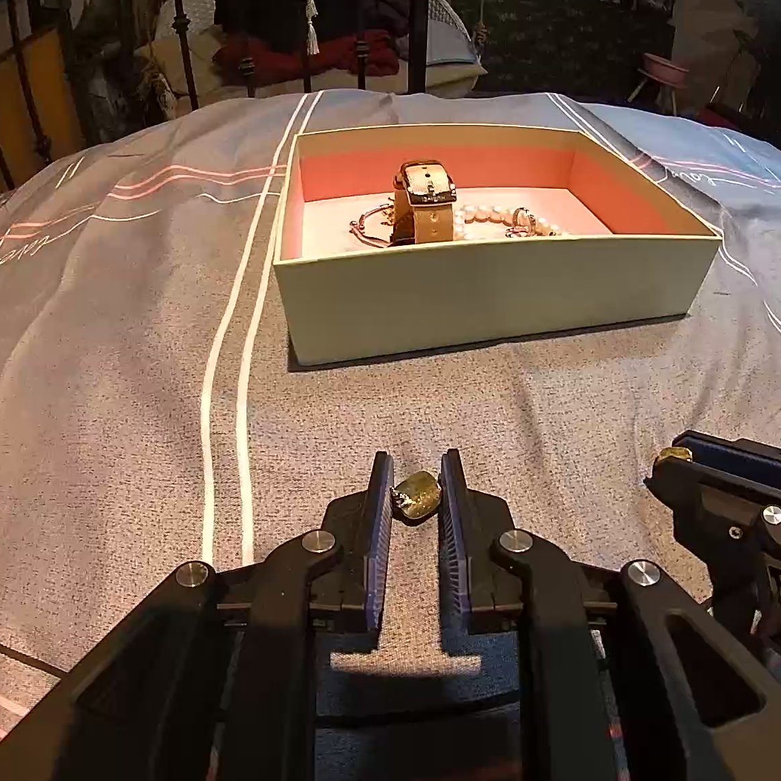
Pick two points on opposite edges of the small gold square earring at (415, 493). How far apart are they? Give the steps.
Physical span ≈ 1.3 cm
Endpoints: (405, 479), (430, 514)
Span in the image = √((430 - 405)² + (514 - 479)²) = 43 px
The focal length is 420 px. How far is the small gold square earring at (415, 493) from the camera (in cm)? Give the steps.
Depth = focal length × physical span / span in the image = 420 × 1.3 / 43 = 12.7 cm
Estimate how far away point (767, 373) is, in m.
0.158
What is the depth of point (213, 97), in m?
0.996
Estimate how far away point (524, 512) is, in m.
0.123
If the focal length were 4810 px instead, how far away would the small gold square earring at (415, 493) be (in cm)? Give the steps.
Depth = focal length × physical span / span in the image = 4810 × 1.3 / 43 = 145.4 cm
